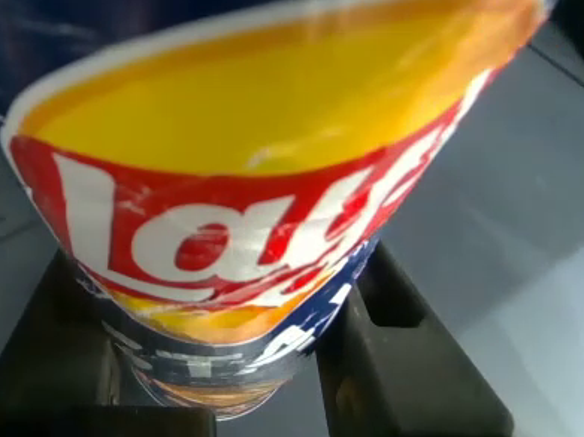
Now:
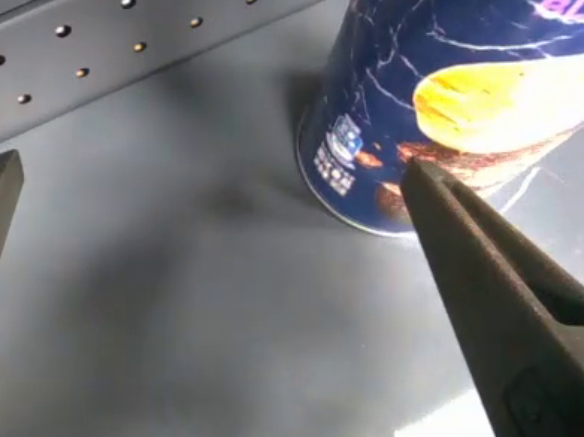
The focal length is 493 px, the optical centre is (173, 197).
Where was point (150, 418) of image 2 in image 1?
out of view
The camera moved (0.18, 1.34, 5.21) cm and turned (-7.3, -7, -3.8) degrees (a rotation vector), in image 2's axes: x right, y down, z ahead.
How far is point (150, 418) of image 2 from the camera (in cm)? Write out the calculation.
Same point in image 1: out of view, so can't triangulate
Estimated depth ≈ 17.3 cm
